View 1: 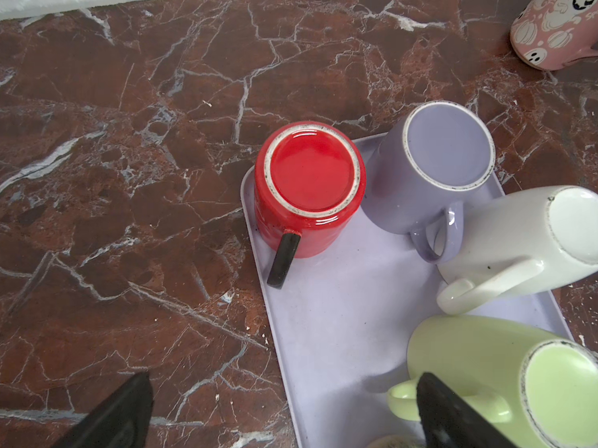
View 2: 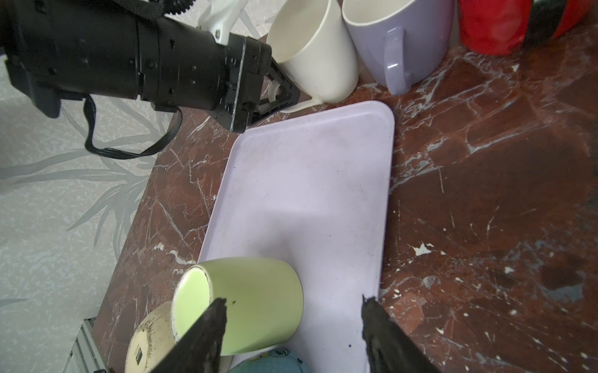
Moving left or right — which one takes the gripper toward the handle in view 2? Right
